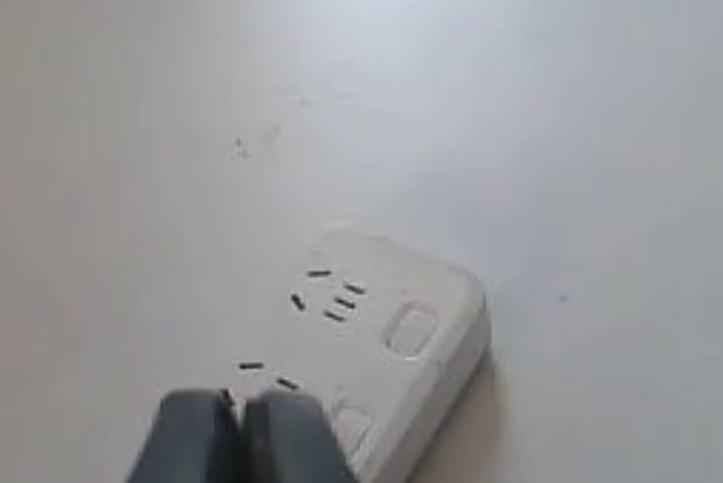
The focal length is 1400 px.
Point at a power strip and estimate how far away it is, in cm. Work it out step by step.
Location: (378, 332)
Endpoints: (280, 294), (450, 409)
Size in the image = sqrt((450 - 280)^2 + (409 - 294)^2) = 205 px
True size ≈ 6.4 cm
Distance = focal length * true size / size in the image = 1400 * 6.4 / 205 = 43.7 cm
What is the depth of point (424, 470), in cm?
42.8
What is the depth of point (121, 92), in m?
0.58
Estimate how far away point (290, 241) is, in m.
0.51
